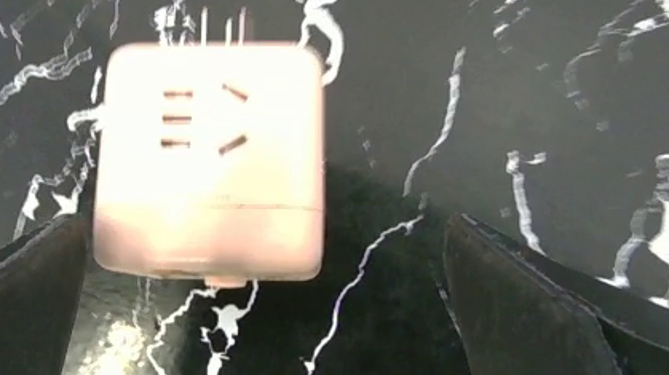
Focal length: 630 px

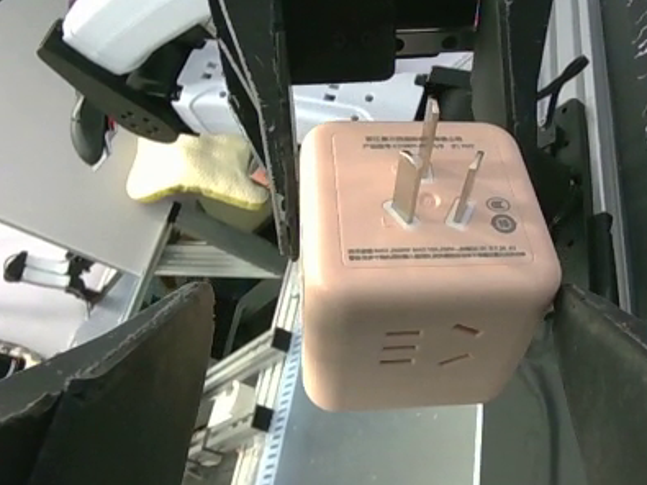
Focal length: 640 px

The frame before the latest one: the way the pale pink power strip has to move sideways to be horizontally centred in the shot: right.
